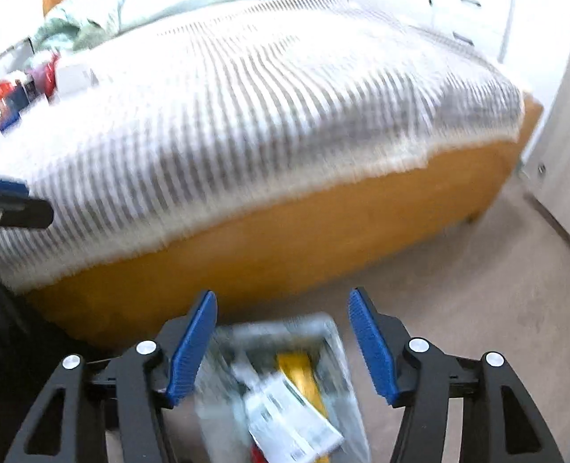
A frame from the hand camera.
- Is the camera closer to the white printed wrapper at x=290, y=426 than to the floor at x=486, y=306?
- Yep.
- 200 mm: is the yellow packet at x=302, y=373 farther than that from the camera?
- Yep.
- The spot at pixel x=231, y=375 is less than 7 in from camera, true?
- Nope.
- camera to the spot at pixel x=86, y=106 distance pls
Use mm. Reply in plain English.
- The z-distance from the camera to the spot at pixel x=86, y=106 is 268 mm.
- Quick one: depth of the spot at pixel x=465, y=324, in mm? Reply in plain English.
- From where the picture was taken, the spot at pixel x=465, y=324 is about 524 mm away.
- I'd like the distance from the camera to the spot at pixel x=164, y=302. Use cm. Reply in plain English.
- The spot at pixel x=164, y=302 lies at roughly 38 cm from the camera.
